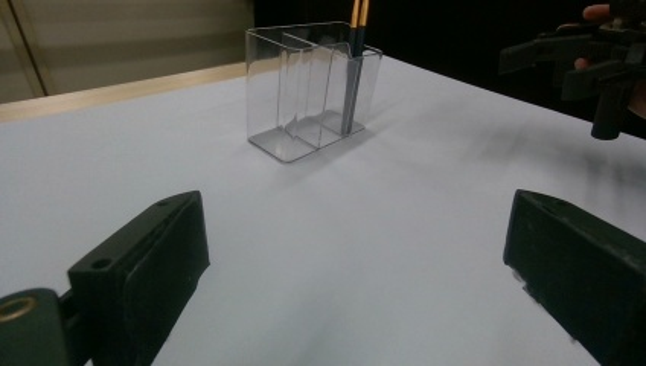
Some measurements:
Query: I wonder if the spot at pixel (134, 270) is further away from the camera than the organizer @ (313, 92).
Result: no
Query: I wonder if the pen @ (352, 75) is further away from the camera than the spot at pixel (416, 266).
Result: yes
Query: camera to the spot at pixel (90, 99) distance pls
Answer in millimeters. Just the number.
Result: 387
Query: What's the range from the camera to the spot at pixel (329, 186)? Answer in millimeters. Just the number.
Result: 280
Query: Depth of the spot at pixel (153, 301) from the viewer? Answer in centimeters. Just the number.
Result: 6.8
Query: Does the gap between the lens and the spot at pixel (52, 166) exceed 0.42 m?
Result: no
